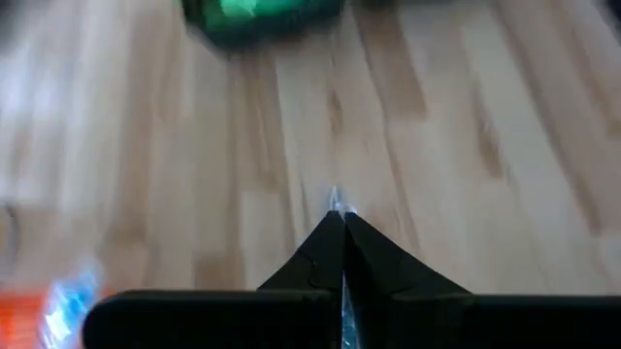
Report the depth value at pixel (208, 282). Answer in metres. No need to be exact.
It's roughly 0.25 metres from the lens.
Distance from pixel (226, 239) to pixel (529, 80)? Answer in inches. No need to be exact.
Roughly 12 inches.
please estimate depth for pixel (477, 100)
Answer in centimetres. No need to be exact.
It's 28 centimetres away.
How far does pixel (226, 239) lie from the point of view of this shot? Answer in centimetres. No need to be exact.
The camera is 26 centimetres from pixel (226, 239).
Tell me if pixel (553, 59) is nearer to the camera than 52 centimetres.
yes
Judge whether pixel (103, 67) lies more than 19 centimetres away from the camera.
yes
